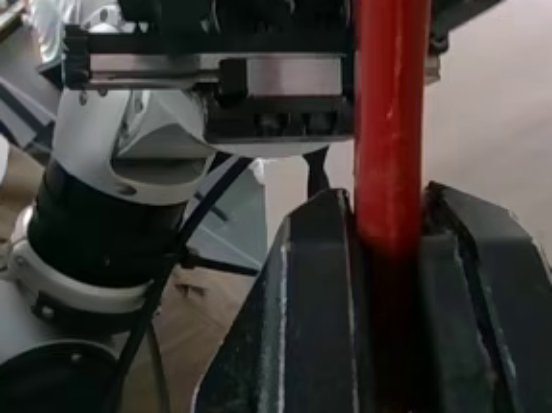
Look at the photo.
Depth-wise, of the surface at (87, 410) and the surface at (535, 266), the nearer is the surface at (535, 266).
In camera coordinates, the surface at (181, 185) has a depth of 0.290 metres.
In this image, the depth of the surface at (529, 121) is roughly 0.390 metres.
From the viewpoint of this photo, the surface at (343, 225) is 0.082 metres away.
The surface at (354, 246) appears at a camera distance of 0.080 metres.
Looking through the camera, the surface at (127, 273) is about 0.311 metres away.
